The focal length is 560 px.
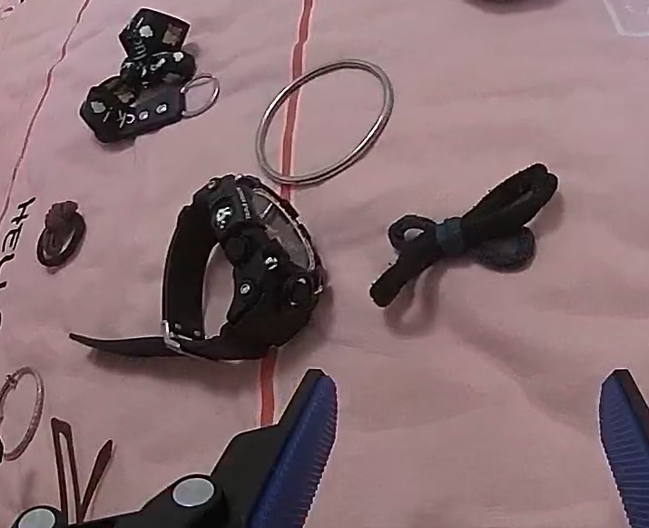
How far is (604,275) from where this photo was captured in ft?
0.561

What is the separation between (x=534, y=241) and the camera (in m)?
0.185

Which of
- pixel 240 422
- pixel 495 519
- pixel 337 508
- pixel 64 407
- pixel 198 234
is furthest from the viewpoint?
pixel 64 407

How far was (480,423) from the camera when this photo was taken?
170 mm

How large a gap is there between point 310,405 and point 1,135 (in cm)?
45.0

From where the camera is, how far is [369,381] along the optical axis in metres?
0.193

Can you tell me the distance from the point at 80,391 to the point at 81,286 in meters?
0.059

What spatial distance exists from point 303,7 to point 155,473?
0.865 feet

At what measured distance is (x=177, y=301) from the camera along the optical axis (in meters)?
0.226

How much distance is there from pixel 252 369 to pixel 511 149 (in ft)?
0.438

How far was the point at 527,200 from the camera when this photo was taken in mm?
183

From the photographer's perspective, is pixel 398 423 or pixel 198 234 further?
pixel 198 234

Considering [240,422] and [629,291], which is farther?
[240,422]

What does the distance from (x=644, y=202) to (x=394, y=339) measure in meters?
0.103

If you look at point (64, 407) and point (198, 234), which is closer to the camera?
point (198, 234)

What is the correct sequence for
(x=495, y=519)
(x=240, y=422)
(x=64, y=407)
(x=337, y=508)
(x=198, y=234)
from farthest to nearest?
(x=64, y=407), (x=198, y=234), (x=240, y=422), (x=337, y=508), (x=495, y=519)

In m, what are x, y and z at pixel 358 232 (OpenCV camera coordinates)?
(0.013, -0.013, 0.223)

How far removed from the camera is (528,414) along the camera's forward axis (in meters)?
0.164

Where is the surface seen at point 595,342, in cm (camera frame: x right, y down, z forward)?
(8.6, 2.6, 16.3)

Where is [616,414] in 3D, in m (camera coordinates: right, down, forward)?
(0.057, 0.031, 0.097)

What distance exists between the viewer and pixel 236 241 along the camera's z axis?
0.190m

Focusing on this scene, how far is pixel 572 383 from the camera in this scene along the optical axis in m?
0.161

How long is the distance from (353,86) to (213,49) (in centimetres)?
12.2
